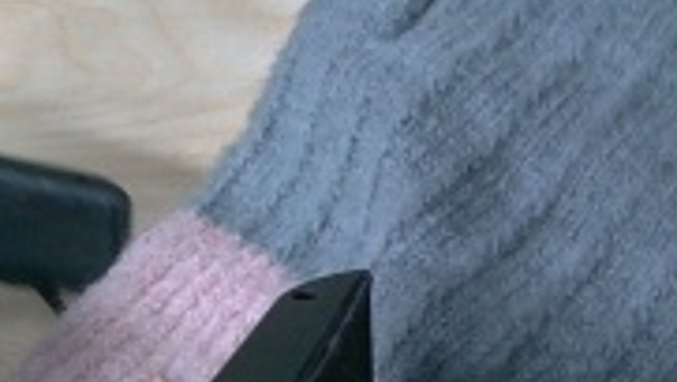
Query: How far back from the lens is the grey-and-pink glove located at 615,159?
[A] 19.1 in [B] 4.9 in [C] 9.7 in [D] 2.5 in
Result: B
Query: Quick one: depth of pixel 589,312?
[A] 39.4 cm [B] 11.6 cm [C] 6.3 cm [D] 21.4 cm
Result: B
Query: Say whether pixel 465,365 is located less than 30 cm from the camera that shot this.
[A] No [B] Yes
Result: B
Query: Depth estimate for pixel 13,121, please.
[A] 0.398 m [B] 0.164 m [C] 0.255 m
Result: C
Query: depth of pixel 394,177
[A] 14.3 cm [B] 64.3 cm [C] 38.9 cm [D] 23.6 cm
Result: A
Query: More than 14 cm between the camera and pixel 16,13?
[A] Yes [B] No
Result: A
